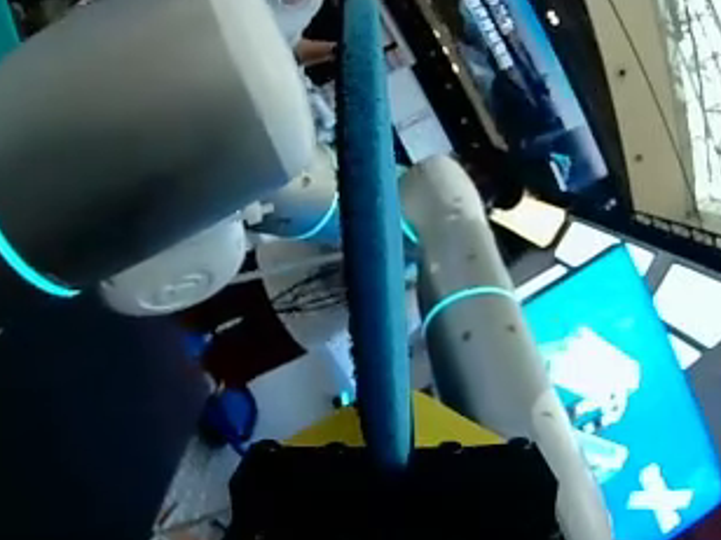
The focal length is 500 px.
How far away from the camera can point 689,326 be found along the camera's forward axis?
275.1 centimetres

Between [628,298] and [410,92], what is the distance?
6.571 m

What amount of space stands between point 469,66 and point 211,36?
7202 mm

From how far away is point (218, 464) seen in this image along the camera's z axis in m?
2.190

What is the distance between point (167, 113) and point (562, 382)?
1.387m

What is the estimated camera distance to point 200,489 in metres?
1.948

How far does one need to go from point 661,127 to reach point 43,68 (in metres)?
6.826

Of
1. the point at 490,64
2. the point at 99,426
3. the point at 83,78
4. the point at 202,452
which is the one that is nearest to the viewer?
the point at 83,78

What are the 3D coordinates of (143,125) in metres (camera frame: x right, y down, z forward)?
(-0.065, -0.041, 0.133)

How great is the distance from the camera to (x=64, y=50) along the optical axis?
0.420 feet

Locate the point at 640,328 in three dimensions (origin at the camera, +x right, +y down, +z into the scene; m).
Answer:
(0.801, 0.192, 1.269)

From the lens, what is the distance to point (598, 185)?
6.404 metres

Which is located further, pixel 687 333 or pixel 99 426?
pixel 687 333

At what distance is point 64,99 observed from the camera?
0.128 meters

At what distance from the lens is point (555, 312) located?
1312 millimetres

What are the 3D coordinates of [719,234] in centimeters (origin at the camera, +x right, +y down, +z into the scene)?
(381.1, -25.2, 427.4)

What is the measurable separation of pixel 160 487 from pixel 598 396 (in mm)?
1166

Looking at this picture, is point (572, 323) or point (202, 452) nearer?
point (572, 323)

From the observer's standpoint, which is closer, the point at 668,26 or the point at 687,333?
the point at 687,333

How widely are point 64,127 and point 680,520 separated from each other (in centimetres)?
181.3

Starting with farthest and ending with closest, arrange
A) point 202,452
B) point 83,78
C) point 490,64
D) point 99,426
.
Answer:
1. point 490,64
2. point 202,452
3. point 99,426
4. point 83,78

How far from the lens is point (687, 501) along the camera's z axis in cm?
123.3

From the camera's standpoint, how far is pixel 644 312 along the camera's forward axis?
1.265 meters
